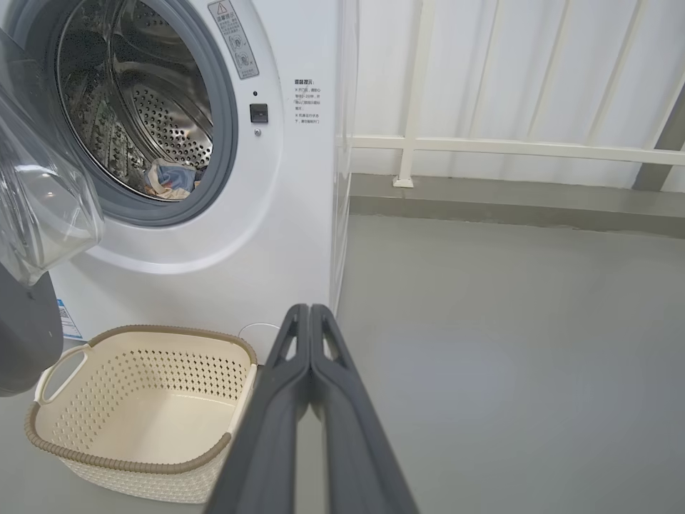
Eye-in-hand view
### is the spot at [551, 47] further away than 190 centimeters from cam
No.

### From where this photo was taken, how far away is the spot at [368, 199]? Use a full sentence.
Seen from the camera, the spot at [368, 199] lies at a depth of 114.0 centimeters.

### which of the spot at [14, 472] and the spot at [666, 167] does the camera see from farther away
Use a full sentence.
Measured from the camera, the farther of the spot at [14, 472] and the spot at [666, 167] is the spot at [666, 167].

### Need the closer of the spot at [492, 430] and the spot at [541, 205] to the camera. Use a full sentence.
In the comparison between the spot at [492, 430] and the spot at [541, 205], the closer to the camera is the spot at [492, 430].

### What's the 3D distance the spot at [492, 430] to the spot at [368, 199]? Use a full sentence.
The estimated distance from the spot at [368, 199] to the spot at [492, 430] is 75.1 centimeters.

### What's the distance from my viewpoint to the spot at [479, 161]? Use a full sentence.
The spot at [479, 161] sits 126.2 centimeters from the camera.

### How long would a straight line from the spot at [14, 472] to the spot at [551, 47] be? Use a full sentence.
The spot at [14, 472] and the spot at [551, 47] are 151.2 centimeters apart.

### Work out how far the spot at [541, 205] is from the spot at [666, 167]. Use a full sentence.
The estimated distance from the spot at [666, 167] to the spot at [541, 205] is 44.0 centimeters.

